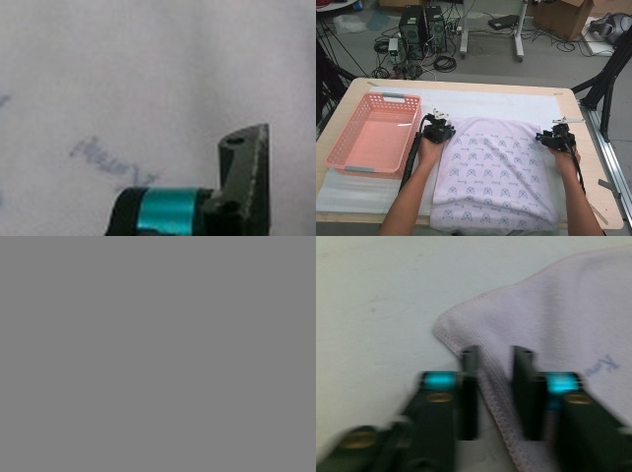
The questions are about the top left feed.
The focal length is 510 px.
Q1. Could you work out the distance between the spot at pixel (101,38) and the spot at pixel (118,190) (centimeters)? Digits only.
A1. 5.4

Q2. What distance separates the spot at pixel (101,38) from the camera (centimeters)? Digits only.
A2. 16.9

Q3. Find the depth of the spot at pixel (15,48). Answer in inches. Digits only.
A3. 7.0

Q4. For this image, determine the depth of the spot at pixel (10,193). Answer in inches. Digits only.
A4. 5.7

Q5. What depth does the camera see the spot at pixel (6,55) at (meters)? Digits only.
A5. 0.176

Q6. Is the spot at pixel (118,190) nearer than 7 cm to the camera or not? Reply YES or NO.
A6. NO

